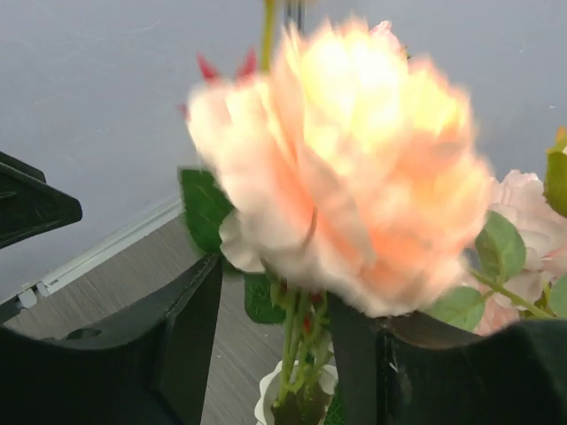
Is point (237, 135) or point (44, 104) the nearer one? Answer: Point (237, 135).
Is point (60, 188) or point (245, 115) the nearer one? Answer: Point (245, 115).
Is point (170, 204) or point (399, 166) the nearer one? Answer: Point (399, 166).
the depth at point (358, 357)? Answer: 89 millimeters.
